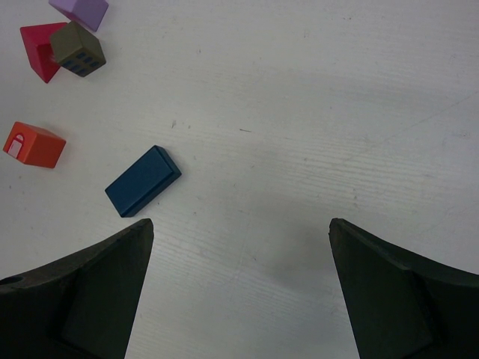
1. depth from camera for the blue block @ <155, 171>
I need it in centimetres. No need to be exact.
23 centimetres
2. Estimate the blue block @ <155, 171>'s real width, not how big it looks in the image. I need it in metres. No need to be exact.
0.03 metres
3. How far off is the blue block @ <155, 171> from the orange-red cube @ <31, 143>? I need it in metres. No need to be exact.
0.11 metres
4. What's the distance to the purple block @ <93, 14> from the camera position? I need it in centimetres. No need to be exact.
27 centimetres
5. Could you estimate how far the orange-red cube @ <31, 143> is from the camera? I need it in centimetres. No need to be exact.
25 centimetres
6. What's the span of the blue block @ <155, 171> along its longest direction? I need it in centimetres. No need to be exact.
6 centimetres
